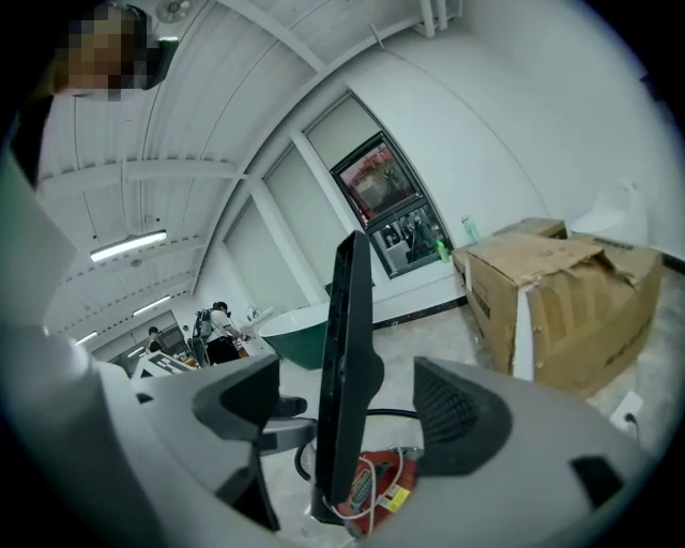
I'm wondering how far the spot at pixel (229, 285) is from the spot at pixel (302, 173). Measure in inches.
about 107.6 inches

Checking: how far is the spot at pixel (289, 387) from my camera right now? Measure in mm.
about 1516 millimeters

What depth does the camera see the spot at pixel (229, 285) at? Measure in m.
about 3.048 meters

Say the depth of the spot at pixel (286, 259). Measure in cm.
about 212.6 centimeters

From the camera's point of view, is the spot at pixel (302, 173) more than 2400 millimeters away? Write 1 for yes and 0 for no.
0

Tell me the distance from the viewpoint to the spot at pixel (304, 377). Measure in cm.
about 159.8 centimeters

